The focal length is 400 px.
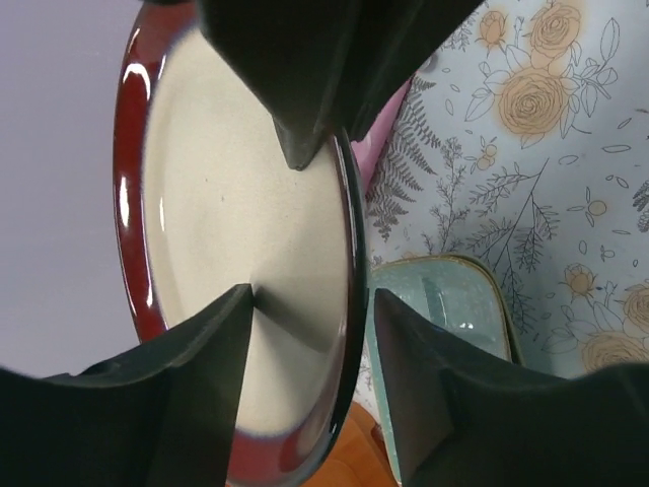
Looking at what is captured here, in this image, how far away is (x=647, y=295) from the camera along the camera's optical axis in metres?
0.225

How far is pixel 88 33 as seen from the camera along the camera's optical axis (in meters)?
0.490

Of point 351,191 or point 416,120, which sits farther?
point 416,120

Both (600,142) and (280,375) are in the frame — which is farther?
(600,142)

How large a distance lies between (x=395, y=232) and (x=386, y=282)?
0.157ft

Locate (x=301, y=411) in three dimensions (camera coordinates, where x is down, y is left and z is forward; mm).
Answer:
(56, 5, 134)

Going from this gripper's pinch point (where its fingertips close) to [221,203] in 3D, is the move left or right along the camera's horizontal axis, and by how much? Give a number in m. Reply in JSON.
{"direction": "left", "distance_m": 0.040}

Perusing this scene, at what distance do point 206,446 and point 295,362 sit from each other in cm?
5.5

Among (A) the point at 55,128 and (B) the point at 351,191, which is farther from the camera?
(A) the point at 55,128

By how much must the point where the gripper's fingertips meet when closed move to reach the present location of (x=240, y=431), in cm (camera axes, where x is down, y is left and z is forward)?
(6.0, 3.1, 1.9)

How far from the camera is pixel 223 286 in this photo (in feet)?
0.586

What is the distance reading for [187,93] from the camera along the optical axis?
17.6cm

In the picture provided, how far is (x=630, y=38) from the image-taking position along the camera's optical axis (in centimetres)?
20.7

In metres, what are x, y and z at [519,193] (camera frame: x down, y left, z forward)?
(-0.036, -0.137, 0.267)

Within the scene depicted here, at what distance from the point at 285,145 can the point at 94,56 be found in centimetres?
53.6

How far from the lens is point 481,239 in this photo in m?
0.296

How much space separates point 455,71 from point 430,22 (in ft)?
0.812

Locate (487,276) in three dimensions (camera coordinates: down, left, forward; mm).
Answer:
(19, -112, 260)

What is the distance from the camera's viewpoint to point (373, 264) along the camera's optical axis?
1.275 ft

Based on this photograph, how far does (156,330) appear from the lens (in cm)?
22.8

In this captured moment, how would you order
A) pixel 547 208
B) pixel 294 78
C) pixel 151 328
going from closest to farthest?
pixel 294 78 < pixel 151 328 < pixel 547 208

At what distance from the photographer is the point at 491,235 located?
0.289 metres

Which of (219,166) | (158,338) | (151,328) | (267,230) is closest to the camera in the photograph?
(158,338)

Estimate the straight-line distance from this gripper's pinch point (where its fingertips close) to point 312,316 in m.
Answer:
0.023

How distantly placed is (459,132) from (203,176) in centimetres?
19.9

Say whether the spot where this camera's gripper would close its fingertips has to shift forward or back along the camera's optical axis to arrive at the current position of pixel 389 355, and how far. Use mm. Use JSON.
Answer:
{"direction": "back", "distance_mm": 39}

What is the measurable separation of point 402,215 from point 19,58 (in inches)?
18.97
